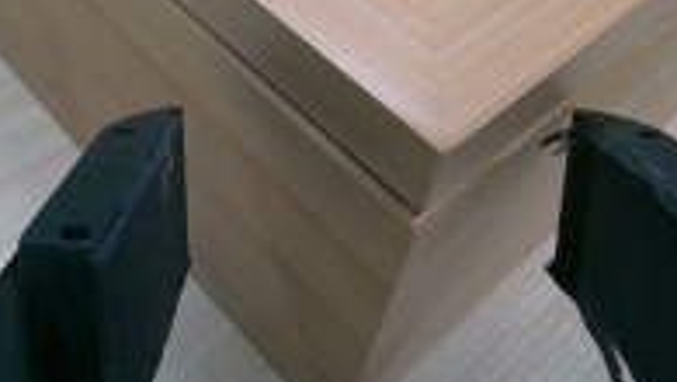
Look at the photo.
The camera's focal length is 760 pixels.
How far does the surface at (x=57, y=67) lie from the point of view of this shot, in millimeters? 159 millimetres
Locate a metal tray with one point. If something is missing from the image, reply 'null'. null
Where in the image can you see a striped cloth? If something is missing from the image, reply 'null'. null
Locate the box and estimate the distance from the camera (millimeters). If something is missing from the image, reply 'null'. (x=341, y=78), 73 millimetres
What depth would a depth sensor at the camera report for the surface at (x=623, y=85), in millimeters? 108 millimetres
